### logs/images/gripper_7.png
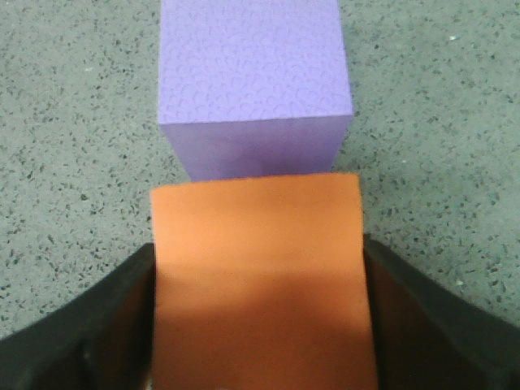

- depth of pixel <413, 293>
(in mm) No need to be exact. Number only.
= 84
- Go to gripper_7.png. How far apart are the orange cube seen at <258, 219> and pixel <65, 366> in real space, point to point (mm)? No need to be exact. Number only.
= 53
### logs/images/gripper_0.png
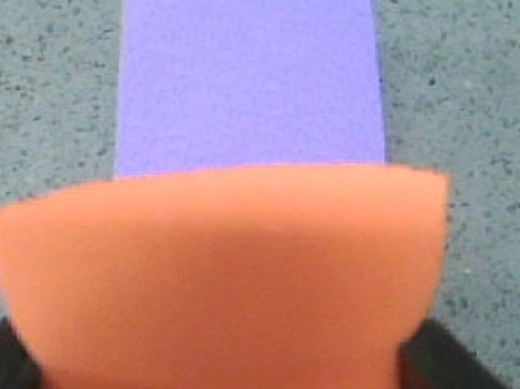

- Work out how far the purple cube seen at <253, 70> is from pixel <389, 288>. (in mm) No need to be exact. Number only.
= 113
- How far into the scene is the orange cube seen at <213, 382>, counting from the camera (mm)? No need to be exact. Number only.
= 105
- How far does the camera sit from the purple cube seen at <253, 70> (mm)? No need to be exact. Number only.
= 213
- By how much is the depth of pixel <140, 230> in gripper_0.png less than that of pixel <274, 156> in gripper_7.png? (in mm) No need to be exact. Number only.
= 44
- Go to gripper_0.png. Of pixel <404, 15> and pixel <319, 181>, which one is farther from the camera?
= pixel <404, 15>
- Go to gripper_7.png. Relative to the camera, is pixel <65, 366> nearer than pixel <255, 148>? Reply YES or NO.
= YES
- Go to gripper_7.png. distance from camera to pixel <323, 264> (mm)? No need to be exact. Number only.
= 103
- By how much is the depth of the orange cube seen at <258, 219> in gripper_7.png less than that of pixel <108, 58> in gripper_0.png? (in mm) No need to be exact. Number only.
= 178
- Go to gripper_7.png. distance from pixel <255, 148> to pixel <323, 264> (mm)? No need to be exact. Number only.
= 54
